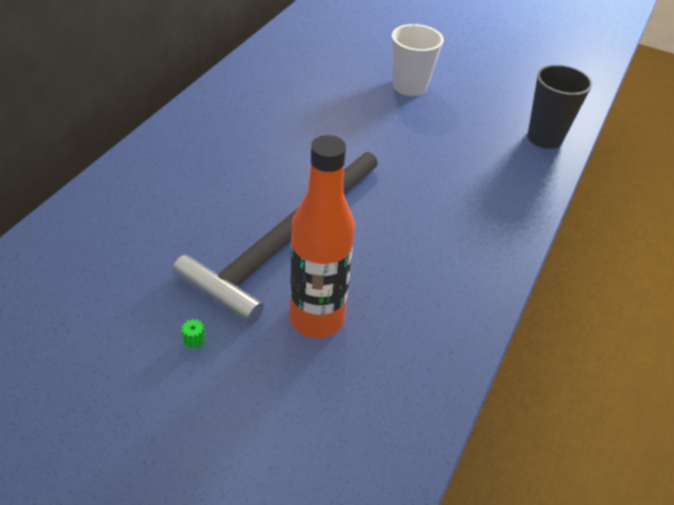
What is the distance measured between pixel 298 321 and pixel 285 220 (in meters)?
0.15

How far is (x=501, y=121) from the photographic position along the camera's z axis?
1050 millimetres

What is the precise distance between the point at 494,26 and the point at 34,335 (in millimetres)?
921

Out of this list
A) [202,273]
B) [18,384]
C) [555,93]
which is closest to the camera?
[18,384]

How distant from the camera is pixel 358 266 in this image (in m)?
0.83

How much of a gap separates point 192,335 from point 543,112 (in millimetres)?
566

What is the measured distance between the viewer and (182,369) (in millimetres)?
713

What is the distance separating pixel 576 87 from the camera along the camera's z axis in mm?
986

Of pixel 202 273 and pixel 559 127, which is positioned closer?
pixel 202 273

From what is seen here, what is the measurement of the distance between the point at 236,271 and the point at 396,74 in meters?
0.46

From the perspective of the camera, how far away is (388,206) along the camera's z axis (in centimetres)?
90.4

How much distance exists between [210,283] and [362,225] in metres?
0.21

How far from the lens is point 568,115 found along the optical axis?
0.96 metres

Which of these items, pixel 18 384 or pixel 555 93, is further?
pixel 555 93

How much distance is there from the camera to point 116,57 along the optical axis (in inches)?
55.90

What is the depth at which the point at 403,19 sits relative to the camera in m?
1.25

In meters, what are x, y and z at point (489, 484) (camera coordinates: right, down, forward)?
(0.348, 0.531, 1.631)

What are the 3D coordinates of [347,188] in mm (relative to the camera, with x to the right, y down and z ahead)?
(13, -81, 899)

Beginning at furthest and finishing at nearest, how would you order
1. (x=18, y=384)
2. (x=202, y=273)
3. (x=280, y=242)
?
1. (x=280, y=242)
2. (x=202, y=273)
3. (x=18, y=384)

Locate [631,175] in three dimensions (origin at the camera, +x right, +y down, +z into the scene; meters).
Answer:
(1.014, -0.267, 2.464)

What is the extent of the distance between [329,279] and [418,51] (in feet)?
1.55

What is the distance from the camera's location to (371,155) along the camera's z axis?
934 mm

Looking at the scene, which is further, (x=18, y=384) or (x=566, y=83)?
(x=566, y=83)
